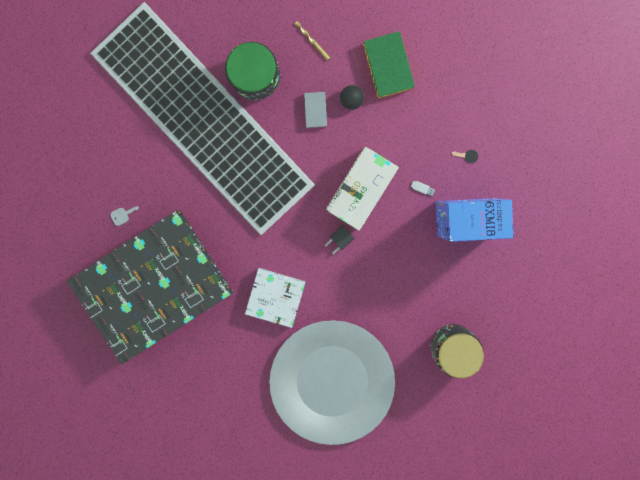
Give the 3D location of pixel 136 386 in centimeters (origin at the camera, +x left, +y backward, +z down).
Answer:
(32.7, -182.7, 26.1)

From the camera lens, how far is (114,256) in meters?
1.75

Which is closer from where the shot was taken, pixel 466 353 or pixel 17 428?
pixel 466 353

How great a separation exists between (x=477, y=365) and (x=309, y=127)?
50.1 centimetres

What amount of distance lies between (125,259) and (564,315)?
2.547ft

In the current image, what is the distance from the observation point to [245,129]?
178.5cm

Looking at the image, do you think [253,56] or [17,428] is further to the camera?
[17,428]

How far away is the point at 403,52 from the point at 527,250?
0.41 m

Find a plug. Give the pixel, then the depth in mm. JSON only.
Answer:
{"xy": [340, 238], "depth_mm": 1790}

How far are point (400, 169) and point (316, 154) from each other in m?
0.15

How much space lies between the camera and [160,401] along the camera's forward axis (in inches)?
71.99

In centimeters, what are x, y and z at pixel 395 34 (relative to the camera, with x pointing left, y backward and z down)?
(-13.0, -176.2, -35.3)

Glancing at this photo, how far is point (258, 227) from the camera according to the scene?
5.896ft

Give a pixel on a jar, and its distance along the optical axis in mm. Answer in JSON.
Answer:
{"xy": [457, 351], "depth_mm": 1714}

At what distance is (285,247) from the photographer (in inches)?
71.38

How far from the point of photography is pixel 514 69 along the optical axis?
1.80 m

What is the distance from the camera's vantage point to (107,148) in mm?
1804

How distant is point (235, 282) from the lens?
181.7cm
